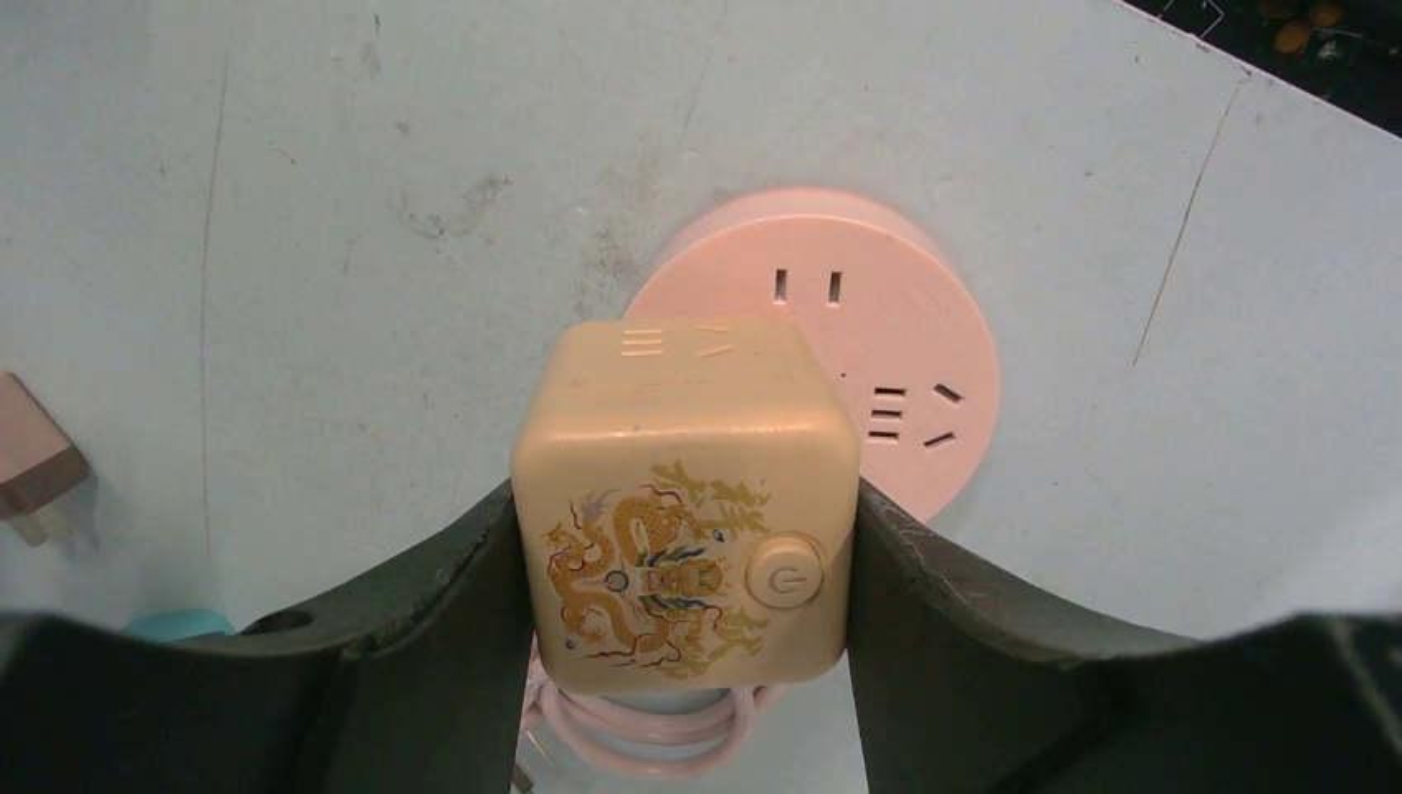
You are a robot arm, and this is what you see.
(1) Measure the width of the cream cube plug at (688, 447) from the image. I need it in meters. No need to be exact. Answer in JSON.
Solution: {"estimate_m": 0.05}
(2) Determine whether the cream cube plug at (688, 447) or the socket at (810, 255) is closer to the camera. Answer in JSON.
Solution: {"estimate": "cream cube plug"}
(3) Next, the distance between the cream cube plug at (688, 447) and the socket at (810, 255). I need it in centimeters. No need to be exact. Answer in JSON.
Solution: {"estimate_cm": 8}
